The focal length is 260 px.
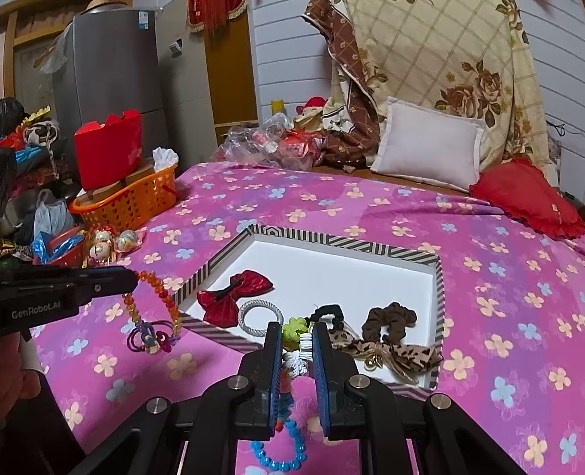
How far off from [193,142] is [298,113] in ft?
2.745

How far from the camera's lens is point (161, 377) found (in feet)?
0.825

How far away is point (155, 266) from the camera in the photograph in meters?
0.458

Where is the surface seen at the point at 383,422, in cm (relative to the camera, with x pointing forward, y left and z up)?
(5.2, -2.4, -4.6)

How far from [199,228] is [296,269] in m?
0.247

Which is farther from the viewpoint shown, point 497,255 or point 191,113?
point 191,113

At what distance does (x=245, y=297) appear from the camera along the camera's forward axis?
0.363 meters

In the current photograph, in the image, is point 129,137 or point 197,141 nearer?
point 129,137

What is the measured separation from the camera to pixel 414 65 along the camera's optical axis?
813 millimetres

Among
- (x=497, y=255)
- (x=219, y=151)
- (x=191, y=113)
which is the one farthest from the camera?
(x=191, y=113)

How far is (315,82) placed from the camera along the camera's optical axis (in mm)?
1135

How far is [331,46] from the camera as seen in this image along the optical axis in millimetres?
860

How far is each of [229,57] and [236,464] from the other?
5.438 ft

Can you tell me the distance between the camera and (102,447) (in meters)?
0.037

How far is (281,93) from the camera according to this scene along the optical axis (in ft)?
4.076

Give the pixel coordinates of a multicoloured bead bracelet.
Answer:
[284, 443]

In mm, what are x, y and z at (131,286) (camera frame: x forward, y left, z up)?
(178, 127, -36)

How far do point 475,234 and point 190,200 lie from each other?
29.14 inches
